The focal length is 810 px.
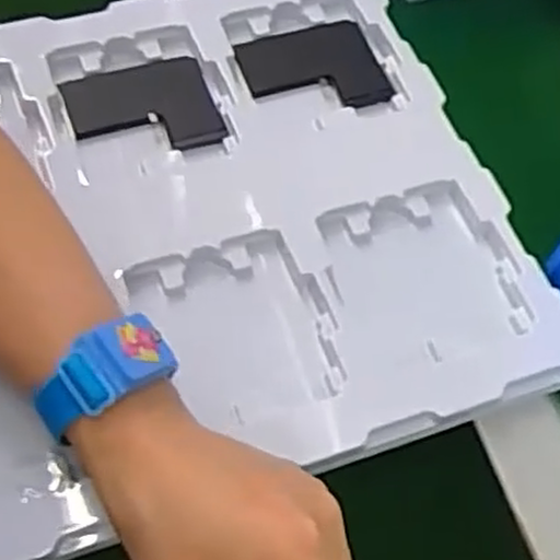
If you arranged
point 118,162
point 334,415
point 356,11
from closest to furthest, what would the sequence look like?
point 334,415 → point 118,162 → point 356,11

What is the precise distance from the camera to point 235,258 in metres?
0.401

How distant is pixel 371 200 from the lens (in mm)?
425

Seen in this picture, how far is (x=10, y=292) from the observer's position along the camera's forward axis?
0.312 metres

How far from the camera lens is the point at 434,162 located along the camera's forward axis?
0.442 metres

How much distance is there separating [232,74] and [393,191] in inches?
4.39

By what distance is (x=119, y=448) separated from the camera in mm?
293

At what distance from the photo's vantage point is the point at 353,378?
377 mm

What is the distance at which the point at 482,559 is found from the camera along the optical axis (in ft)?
1.189

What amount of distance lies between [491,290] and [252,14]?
208mm

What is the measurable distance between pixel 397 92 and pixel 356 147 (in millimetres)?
51

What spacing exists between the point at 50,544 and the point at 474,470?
194 millimetres

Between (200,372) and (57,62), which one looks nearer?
(200,372)

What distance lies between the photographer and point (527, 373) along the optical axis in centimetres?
38.8

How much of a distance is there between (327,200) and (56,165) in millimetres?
139

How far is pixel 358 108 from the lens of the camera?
46.1 centimetres

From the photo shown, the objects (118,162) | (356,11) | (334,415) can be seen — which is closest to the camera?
(334,415)

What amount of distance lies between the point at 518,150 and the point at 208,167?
25.1 cm

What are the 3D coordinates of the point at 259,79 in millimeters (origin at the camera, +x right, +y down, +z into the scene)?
(-12, -113, 466)

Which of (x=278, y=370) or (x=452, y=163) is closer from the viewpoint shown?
(x=278, y=370)

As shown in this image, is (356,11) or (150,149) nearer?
(150,149)

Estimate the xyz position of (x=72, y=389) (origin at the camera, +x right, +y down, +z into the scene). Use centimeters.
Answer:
(-7.5, 4.0, 28.9)

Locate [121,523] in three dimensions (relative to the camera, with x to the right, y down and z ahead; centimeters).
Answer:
(-5.7, 8.8, 28.9)
